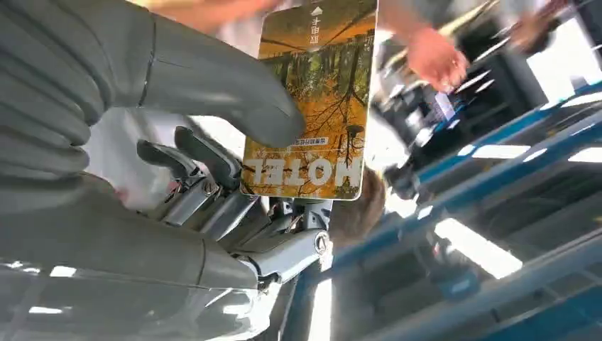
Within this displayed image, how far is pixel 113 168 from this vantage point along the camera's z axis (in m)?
1.312
